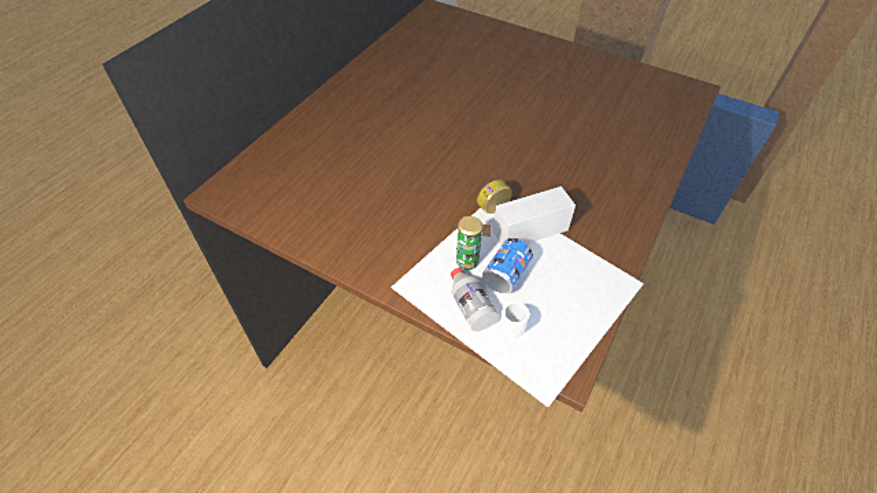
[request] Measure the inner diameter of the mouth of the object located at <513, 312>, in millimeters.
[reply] About 45 mm.
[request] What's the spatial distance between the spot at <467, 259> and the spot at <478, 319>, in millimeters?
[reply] About 160 mm.
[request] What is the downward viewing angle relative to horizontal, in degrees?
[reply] About 51°.
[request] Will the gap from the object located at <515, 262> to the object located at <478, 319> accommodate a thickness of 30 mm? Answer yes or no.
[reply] No.
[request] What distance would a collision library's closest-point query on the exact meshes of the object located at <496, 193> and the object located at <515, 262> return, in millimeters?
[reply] About 112 mm.
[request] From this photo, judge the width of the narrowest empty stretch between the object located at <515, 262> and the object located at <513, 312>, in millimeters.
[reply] About 45 mm.
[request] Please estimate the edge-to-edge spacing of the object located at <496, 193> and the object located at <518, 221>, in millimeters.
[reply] About 43 mm.
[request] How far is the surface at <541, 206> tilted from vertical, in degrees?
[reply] About 89°.
